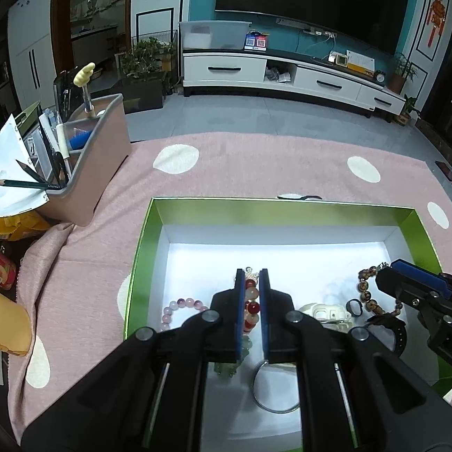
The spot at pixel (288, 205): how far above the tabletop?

0.067 meters

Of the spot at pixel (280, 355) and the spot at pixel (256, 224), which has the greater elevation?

The spot at pixel (280, 355)

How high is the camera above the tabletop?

0.198 meters

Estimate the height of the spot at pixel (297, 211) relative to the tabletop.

0.059 meters

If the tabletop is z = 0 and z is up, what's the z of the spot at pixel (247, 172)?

0.000 meters

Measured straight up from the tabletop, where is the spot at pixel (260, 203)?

0.069 meters

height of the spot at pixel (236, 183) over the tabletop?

0.000 meters

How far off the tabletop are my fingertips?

0.073 meters

